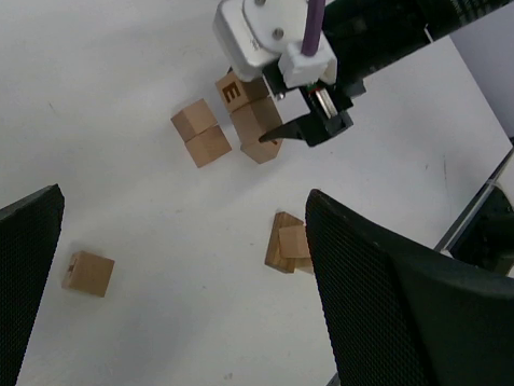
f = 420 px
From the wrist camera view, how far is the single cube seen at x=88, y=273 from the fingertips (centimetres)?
approx 21.8 cm

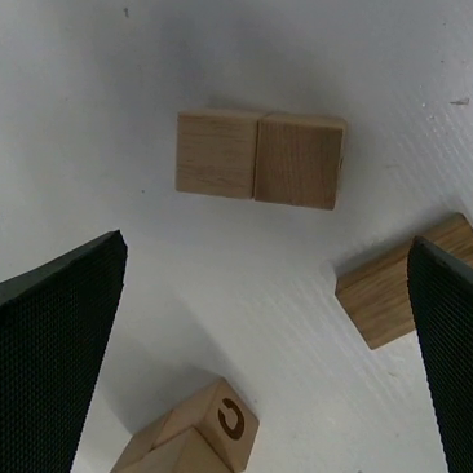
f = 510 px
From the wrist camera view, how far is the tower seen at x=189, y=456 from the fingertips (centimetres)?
approx 10.7 cm

